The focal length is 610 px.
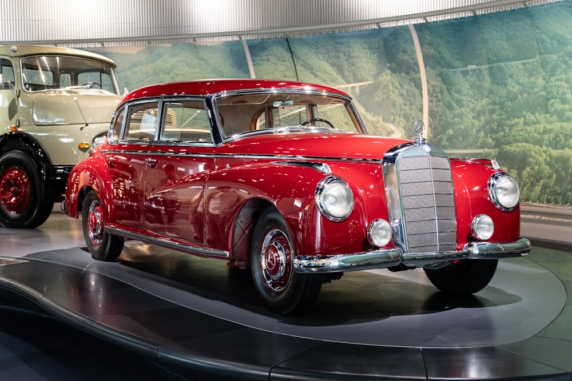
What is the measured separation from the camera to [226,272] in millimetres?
5234

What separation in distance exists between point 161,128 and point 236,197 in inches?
52.5

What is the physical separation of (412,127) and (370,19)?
2.15m

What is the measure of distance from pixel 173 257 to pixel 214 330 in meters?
2.67

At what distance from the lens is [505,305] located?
405cm

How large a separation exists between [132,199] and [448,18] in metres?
6.27

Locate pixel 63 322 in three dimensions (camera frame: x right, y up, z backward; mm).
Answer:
(-1658, -984, -4555)

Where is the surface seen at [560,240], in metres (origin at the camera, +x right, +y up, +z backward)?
(3.09, -0.56, -6.88)

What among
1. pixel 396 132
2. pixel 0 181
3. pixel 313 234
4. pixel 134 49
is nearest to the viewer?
pixel 313 234

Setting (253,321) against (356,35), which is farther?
(356,35)

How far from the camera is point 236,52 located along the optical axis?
37.2 ft

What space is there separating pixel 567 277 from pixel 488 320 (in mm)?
1713

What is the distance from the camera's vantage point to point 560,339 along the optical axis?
324 cm

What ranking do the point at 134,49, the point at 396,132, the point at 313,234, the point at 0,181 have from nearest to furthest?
the point at 313,234 < the point at 0,181 < the point at 396,132 < the point at 134,49

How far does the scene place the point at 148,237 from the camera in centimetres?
493

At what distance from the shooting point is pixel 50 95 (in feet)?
25.9

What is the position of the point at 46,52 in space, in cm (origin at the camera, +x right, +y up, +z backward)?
(-320, 185, -817)

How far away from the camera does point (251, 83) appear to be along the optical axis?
473 cm

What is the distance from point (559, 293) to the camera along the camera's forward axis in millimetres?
4395

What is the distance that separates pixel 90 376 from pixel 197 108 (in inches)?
86.1

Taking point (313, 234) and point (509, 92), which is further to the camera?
point (509, 92)

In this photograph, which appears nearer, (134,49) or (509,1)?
(509,1)

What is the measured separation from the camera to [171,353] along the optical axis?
3.04 m
